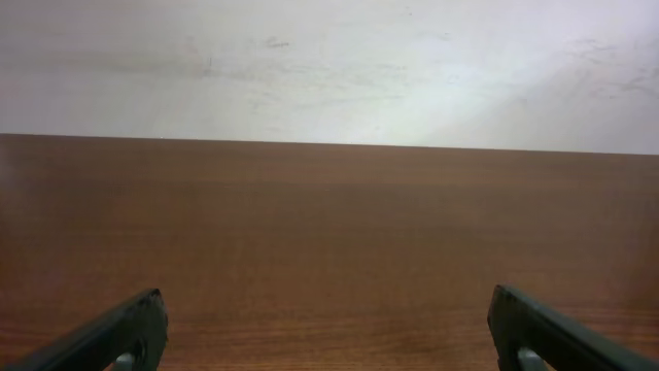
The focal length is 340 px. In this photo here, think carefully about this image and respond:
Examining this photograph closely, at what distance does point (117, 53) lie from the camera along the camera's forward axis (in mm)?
530

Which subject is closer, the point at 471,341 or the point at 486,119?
the point at 471,341

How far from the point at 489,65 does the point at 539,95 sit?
120 mm

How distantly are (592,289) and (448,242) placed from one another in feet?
0.494

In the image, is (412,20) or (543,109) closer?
(412,20)

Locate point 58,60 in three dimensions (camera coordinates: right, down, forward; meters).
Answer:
(-0.436, -0.202, 0.529)

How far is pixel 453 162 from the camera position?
599 mm

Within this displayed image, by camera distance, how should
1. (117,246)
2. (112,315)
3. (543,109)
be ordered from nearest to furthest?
(112,315)
(117,246)
(543,109)

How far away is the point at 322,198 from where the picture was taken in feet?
1.544

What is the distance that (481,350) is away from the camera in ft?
0.918

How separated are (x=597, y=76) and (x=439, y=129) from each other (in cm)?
29.6

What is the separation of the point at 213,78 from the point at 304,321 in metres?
0.436

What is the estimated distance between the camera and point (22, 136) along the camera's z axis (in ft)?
1.896

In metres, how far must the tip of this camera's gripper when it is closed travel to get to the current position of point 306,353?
0.202

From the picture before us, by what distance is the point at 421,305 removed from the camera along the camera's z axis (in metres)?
0.318

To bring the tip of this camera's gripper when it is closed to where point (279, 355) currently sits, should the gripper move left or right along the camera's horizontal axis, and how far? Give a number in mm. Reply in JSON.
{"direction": "left", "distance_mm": 40}

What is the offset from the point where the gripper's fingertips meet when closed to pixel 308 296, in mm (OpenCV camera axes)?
(-21, 71, 225)

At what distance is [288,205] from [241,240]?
9.0cm

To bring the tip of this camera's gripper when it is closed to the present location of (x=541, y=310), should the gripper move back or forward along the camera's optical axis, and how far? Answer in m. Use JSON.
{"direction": "back", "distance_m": 0.020}

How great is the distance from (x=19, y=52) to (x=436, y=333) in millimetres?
711

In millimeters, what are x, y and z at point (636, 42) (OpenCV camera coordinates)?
(530, -249, 575)

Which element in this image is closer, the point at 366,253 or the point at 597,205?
the point at 366,253

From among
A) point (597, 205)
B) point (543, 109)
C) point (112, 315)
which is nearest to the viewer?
point (112, 315)

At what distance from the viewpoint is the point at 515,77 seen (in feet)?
1.943

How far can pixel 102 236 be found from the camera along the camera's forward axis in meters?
0.372

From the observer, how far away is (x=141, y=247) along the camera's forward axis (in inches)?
14.24

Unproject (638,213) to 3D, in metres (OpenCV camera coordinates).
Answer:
(0.451, 0.040, 0.484)
